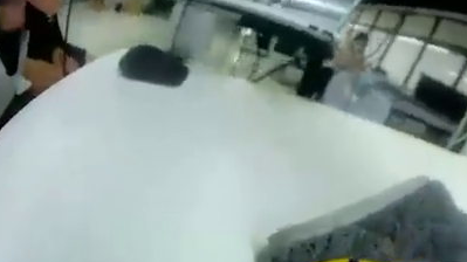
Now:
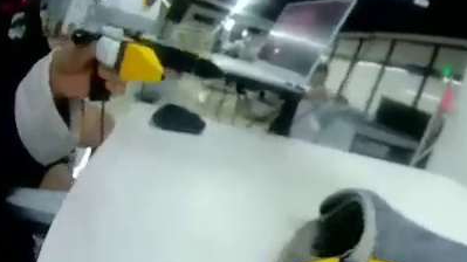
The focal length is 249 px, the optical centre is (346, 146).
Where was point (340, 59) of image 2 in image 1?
[380, 30]
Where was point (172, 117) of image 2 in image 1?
[148, 63]
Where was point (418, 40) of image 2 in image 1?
[463, 20]
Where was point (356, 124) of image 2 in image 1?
[393, 97]
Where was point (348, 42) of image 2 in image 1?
[389, 15]
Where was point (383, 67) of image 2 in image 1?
[424, 44]
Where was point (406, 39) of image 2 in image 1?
[451, 17]
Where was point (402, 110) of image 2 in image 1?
[441, 90]
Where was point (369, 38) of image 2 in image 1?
[411, 12]
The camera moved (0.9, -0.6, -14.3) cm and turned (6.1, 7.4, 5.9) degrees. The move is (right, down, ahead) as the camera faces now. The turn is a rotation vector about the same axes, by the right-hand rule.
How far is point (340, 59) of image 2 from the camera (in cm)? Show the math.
Same point in image 1: (380, 30)
Lens distortion: too large to triangulate
Depth by eye ≈ 562.1 cm
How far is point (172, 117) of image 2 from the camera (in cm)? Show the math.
Same point in image 1: (148, 63)
Lens distortion: too large to triangulate
Depth by eye ≈ 32.5 cm
